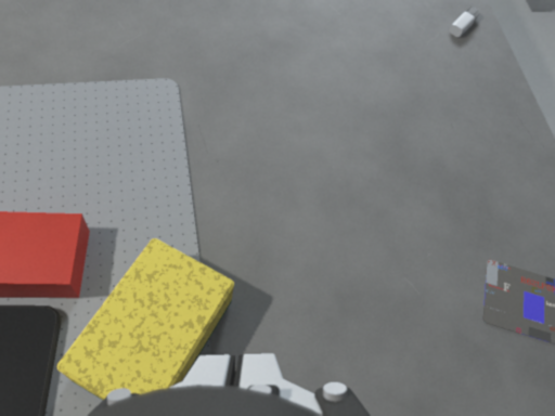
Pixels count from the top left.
For the log: distance between the card near x=519, y=301 and the sponge near x=150, y=325? A rough figure will do. Spell it out.
eleven inches

So is the block near x=42, y=254 further from the camera than 18 inches, would you say?
no

Camera distance of the plug near x=464, y=22? A rough figure will do. Spell it out.
twenty-one inches

How far from the plug near x=464, y=22 is the block near x=42, y=254? A rough figure will do. Spell it out.
eighteen inches

distance from camera to the sponge near x=150, y=325? A rough figure will do. Spell it out.
twelve inches

Distance from camera: which is greater, the point at x=320, y=361 or the point at x=530, y=160?
the point at x=530, y=160

Which is the more faraway one, the card near x=519, y=301 or the point at x=553, y=142?
the point at x=553, y=142

how far the point at x=495, y=69 from the point at x=530, y=160
A rough figure will do. Spell it out.
four inches

